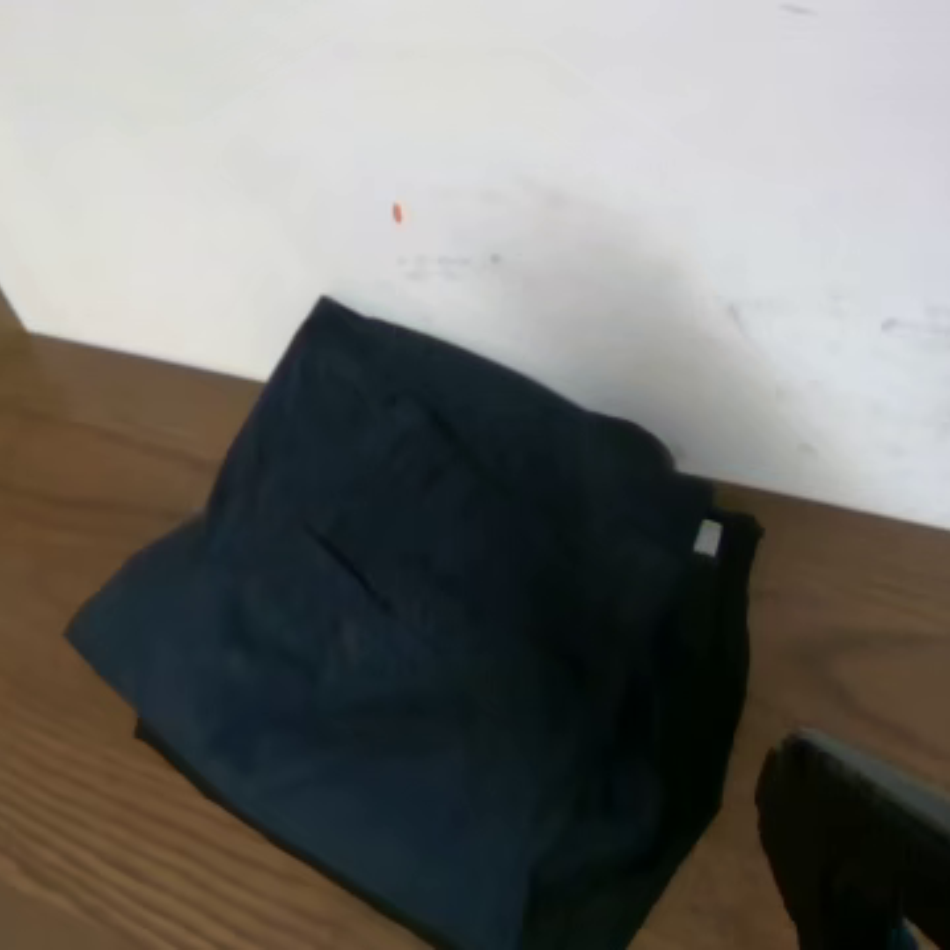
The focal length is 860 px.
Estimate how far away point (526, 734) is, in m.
0.377
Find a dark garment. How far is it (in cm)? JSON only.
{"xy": [420, 647], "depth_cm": 41.8}
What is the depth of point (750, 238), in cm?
38.6
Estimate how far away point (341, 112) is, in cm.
41.4
